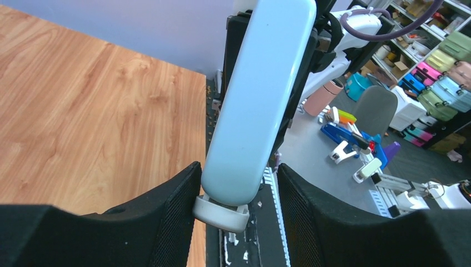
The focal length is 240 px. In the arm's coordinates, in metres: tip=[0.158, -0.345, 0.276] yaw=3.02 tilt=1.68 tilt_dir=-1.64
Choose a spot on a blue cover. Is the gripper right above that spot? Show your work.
Blue cover: at (238, 169)
Spot straight below the gripper: (238, 165)
Offset right in the picture ≈ -0.011 m
Offset up in the picture ≈ -0.027 m
Picture right, in the arm's axes = (cos(yaw), sin(yaw)) = (cos(3.02), sin(3.02)) = (-0.993, 0.121)
Picture up, in the arm's axes = (-sin(yaw), cos(yaw)) = (-0.121, -0.993)
Move = offset right * picture right + offset up * picture up = -0.011 * (-0.993, 0.121) + (-0.027) * (-0.121, -0.993) = (0.014, 0.025) m
Target = tip + move = (0.158, -0.345) + (0.014, 0.025) = (0.172, -0.320) m
Length of the move = sqrt(0.014^2 + 0.025^2) = 0.029 m
Lined up (within 0.02 m)? 0.029 >= 0.02, so no
